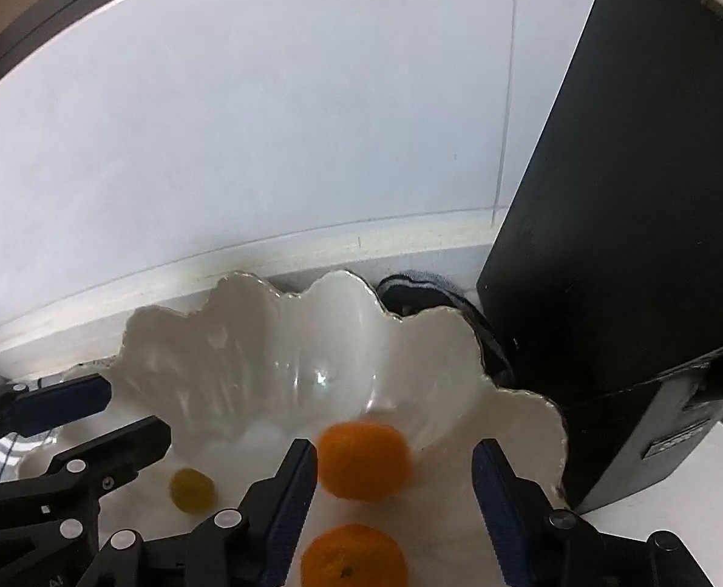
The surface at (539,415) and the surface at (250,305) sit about 158mm from each other.
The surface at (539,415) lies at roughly 130mm from the camera.
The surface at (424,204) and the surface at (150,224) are 185mm apart.
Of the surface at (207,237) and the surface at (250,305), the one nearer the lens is the surface at (250,305).
